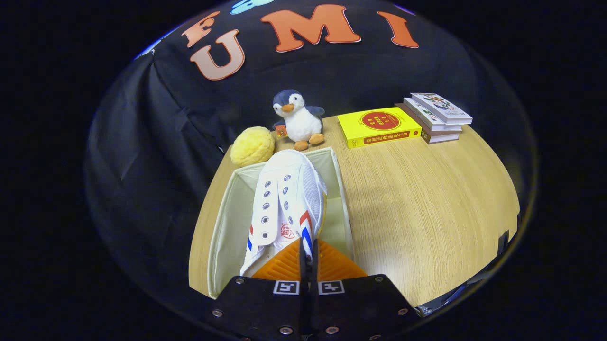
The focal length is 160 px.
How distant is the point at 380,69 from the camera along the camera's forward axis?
464mm

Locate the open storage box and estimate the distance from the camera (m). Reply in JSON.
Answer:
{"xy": [227, 213], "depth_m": 0.223}

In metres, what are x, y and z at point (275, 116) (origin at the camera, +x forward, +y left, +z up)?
(0.740, 0.172, 0.359)

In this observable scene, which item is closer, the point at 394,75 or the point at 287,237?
the point at 287,237

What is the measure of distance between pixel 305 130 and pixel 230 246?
16.18 inches

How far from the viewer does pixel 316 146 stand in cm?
50.4

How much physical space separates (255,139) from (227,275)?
42.9cm

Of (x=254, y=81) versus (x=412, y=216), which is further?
(x=254, y=81)

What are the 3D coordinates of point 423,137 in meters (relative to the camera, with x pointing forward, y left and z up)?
(0.390, -0.374, 0.149)

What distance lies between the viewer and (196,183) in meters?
0.806

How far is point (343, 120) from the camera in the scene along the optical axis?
50.9 cm

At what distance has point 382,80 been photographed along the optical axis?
509mm

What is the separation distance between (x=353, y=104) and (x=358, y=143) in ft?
1.132

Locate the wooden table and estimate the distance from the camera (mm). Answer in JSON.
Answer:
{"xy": [427, 203], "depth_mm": 269}

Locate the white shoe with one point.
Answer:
(284, 203)

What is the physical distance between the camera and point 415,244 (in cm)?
22.2

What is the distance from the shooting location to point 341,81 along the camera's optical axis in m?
0.550

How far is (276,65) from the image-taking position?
496mm

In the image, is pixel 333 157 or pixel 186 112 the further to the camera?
pixel 186 112

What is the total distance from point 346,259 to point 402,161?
0.372 m

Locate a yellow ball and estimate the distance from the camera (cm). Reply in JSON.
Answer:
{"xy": [252, 146], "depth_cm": 45.3}

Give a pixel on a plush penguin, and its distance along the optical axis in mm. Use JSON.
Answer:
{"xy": [298, 118], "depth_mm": 452}
